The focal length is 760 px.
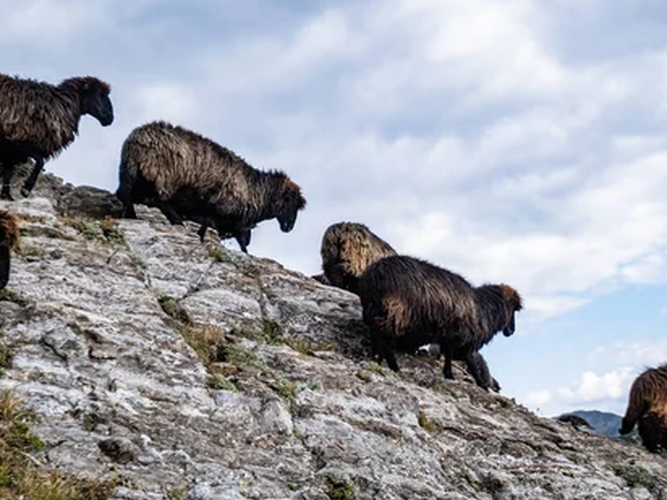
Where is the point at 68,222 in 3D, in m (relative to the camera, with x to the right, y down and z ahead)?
(-4.05, -0.42, 11.63)

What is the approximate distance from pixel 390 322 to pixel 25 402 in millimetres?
5855

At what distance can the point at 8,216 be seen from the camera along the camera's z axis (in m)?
6.80

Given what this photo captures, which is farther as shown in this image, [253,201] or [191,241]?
[253,201]

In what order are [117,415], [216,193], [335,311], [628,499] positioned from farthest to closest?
1. [216,193]
2. [335,311]
3. [628,499]
4. [117,415]

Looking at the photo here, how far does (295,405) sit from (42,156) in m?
8.31

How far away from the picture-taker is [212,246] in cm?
1294

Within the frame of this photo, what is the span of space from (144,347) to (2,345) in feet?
4.82

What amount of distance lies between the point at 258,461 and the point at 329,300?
6.05m

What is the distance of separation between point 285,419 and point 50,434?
2.40 metres

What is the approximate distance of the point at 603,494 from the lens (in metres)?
8.57

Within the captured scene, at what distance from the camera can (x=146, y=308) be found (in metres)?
9.22

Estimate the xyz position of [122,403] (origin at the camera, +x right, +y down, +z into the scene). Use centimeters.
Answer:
(-188, 137, 680)

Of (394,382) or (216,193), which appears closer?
(394,382)

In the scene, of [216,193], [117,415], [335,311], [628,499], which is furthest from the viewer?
[216,193]

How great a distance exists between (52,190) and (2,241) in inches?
336

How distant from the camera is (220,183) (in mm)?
15818

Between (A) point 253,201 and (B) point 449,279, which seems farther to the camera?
(A) point 253,201

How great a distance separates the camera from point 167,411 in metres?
6.97

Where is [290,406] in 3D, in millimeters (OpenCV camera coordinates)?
(-448, 1643, 7959)

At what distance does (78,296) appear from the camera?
892cm

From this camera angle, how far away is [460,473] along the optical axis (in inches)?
318

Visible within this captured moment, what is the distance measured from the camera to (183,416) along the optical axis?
6.99 m
